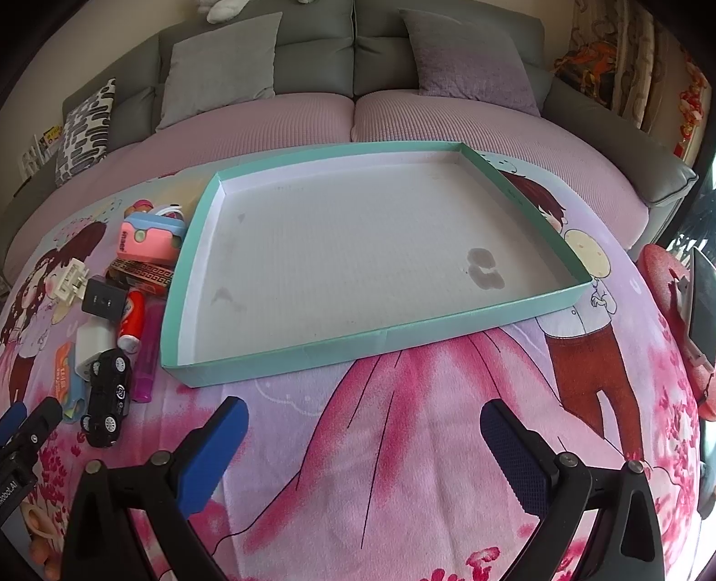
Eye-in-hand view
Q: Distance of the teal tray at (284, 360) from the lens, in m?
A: 0.136 m
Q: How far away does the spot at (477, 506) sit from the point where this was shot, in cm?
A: 9.9 cm
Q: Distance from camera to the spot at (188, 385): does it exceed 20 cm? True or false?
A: false
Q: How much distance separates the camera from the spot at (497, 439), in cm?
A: 8.4 cm
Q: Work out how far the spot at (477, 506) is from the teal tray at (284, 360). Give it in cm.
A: 12.7 cm
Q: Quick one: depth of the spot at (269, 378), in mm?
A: 151 mm
